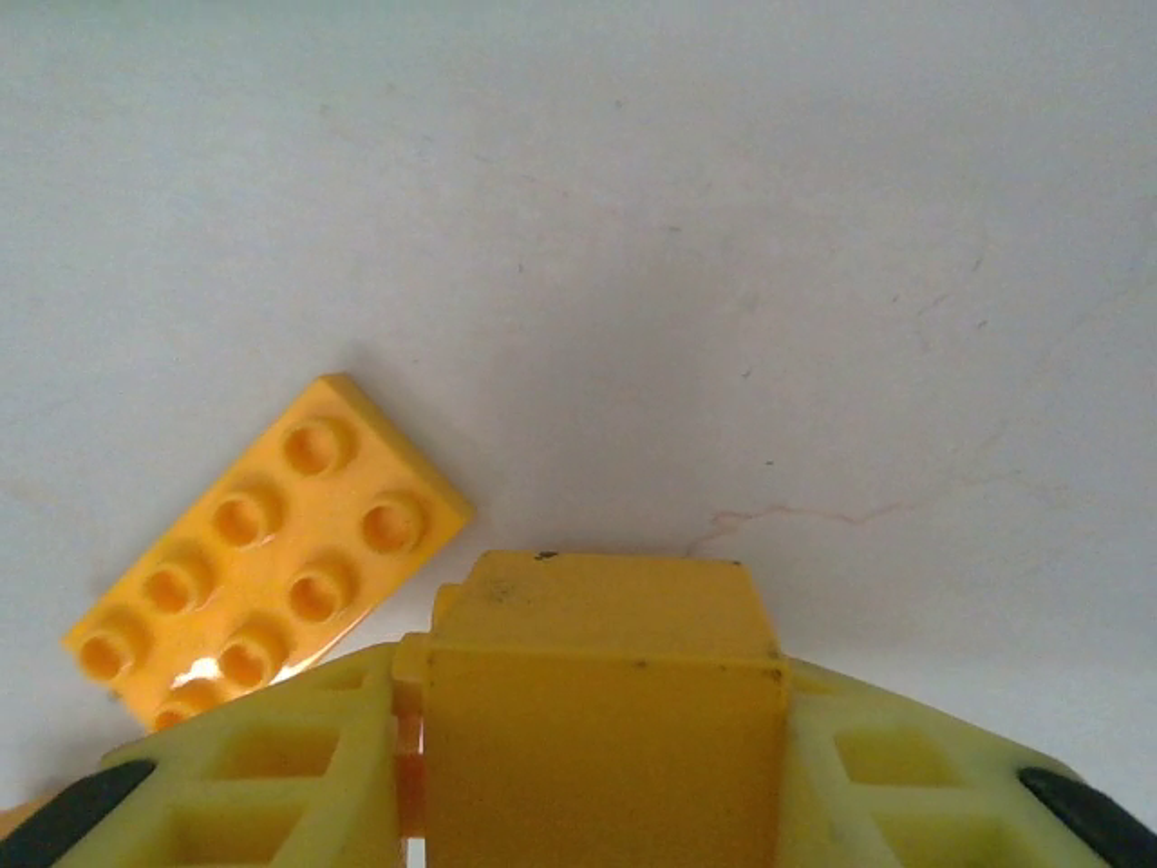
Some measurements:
- Which way along the image's horizontal axis does the flat yellow lego plate located at 272,543 need to go to meet the yellow lego brick located at 608,633? Choose left or right.
(A) right (B) left
- A
- Considering only width, is the flat yellow lego plate located at 272,543 narrow enough to pass between fingers opened to 8 cm?
(A) Yes (B) No
- A
